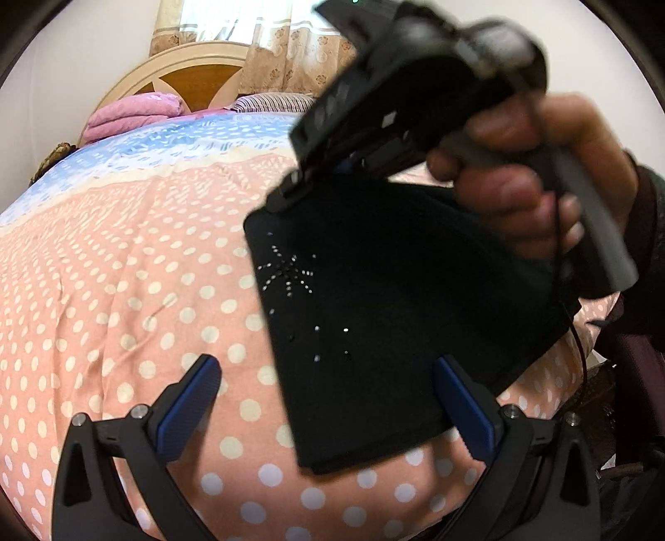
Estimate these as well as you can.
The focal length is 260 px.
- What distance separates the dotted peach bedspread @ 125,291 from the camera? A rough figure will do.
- Around 0.14 meters.
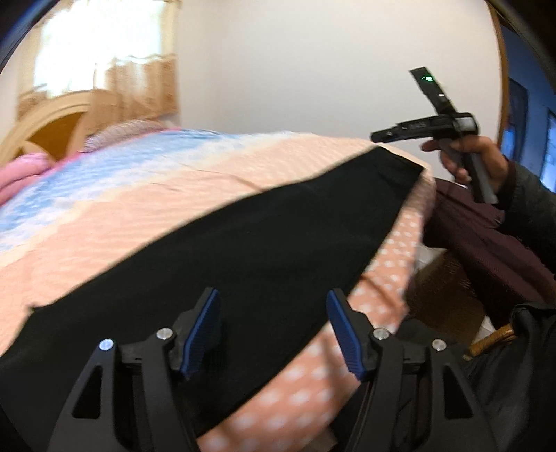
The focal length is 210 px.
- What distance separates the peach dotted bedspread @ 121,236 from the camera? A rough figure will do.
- Around 0.23 meters.
